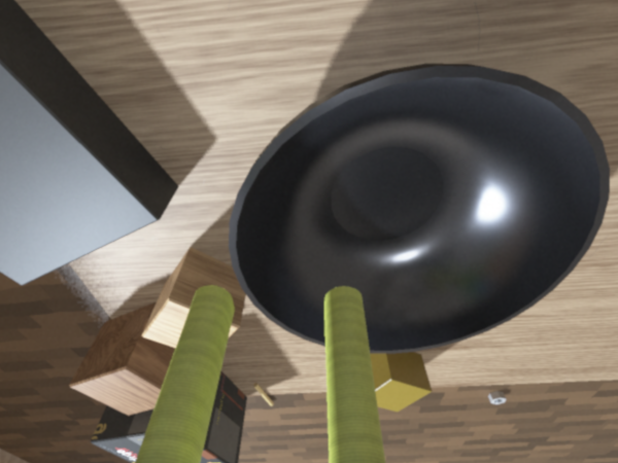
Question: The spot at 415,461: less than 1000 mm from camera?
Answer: yes

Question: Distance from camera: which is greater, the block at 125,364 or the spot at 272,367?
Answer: the spot at 272,367

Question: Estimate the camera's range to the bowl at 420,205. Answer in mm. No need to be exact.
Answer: about 178 mm

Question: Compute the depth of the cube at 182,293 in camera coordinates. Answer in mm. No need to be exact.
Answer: about 176 mm

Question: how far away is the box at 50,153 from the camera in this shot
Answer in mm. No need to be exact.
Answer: about 129 mm

